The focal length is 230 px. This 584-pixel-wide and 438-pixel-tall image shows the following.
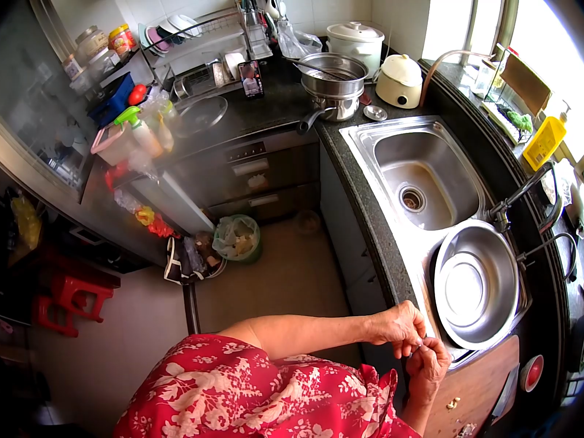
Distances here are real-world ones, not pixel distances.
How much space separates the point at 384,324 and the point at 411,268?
250 millimetres

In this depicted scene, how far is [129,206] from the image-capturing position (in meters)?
0.842

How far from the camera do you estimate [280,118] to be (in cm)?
72.9

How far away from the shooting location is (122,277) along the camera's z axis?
52.71 inches

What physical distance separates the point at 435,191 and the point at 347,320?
0.692m

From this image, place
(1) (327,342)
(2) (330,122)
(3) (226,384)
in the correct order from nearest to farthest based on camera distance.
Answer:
(3) (226,384) → (1) (327,342) → (2) (330,122)

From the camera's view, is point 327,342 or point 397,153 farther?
point 397,153

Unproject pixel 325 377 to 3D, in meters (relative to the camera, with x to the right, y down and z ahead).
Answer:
(0.037, 0.167, 0.192)

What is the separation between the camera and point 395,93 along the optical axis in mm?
673

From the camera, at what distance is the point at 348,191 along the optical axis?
576mm

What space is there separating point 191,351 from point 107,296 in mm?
1786

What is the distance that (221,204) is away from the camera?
1.079 metres

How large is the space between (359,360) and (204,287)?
1.031m

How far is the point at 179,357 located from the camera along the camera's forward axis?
164 mm

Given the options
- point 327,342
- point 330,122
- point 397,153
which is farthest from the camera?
point 397,153

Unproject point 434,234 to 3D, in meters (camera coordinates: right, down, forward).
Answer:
(0.381, 0.041, 0.512)

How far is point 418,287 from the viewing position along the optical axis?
44.7 centimetres

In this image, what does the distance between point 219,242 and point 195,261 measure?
208mm

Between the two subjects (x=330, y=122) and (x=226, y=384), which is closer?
(x=226, y=384)

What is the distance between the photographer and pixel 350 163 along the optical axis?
0.608 m

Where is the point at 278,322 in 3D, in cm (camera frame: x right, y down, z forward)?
(-1.9, 15.4, 30.8)

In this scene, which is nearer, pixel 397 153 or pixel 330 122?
pixel 330 122

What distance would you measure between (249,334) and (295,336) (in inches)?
2.65
